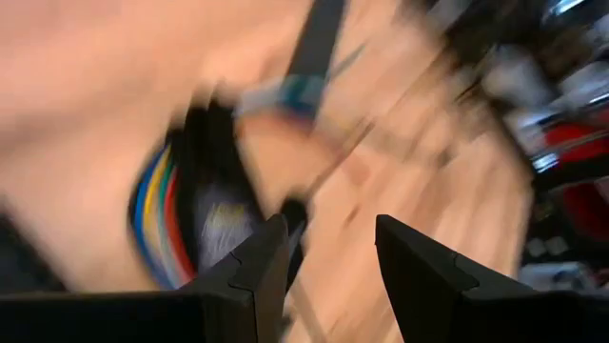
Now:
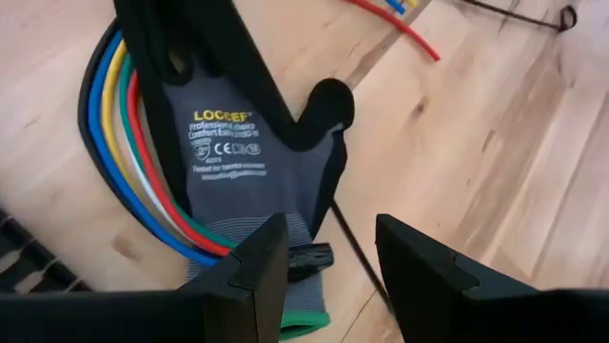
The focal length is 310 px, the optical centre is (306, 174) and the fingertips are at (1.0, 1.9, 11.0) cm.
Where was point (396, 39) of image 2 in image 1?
[336, 169]
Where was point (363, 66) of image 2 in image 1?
[314, 185]
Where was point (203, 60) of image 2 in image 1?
[219, 171]
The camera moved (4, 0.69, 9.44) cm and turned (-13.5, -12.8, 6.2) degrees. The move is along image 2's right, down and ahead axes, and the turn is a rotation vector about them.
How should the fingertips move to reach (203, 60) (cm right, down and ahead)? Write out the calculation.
Same point in image 1: (219, 171)
Lens distortion: small
With the camera's turn undone = (219, 171) rotated by (13.5, 12.8, -6.2) degrees = (285, 103)
Shift in x = 285 - 203 = 82 px
Pixels from centre = 285 - 306 = -21 px
Depth = (focal length * move right - pixels from centre * move ahead) / shift = (310 * 4 - (-21) * 9.44) / 82 = (1240 - (-198.24)) / 82 = 1438.24 / 82 = 17.5 cm
Right of the camera = (x - centre x) * depth / focal length = (203 - 306) * 17.5 / 310 = -5.8 cm
Down from the camera = (y - centre y) * depth / focal length = (60 - 174) * 17.5 / 310 = -6.4 cm
Offset = (right, down, depth) - fingertips = (-5.8, -6.4, 17.5) - (1.0, 1.9, 11.0) = (-6.8, -8.3, 6.5) cm
If I closed now, would that point be between the fingertips? no
